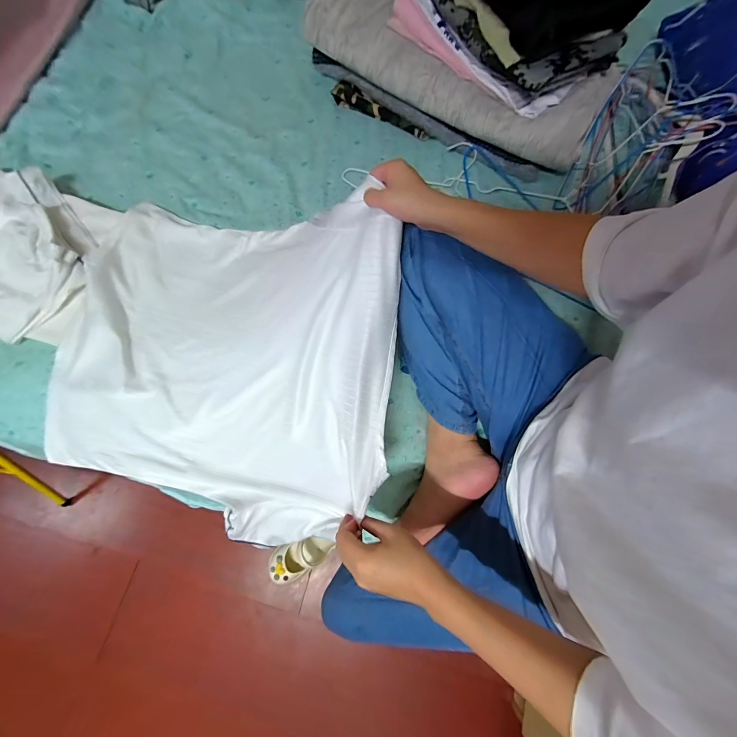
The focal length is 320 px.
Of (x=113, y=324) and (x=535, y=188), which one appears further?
(x=535, y=188)

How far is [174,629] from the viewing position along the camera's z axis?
0.991 metres

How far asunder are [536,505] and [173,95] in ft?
3.417

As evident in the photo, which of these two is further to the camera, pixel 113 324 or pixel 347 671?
pixel 347 671

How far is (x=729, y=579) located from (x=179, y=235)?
776 mm

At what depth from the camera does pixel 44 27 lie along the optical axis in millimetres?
769

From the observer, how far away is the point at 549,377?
446mm

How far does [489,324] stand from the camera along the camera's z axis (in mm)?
438

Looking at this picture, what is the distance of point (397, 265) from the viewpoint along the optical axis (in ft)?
1.462

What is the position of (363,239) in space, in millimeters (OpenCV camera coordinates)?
(-7, -181, 448)

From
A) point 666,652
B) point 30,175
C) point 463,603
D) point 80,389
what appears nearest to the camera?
point 666,652

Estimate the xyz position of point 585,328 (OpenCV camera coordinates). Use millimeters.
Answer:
(386, -72, 569)

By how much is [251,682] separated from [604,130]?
175.7 cm

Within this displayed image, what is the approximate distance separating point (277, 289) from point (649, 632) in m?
0.536

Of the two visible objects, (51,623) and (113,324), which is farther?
(51,623)

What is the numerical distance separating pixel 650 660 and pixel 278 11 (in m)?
1.287

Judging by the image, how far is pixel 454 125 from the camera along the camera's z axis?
1.990ft

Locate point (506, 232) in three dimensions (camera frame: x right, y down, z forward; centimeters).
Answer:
(16.4, -16.1, 37.7)

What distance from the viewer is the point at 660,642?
0.184m

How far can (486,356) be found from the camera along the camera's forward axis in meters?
0.454

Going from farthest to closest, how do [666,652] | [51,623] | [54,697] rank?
[54,697], [51,623], [666,652]

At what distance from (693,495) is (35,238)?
34.87 inches

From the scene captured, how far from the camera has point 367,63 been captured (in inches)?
23.90
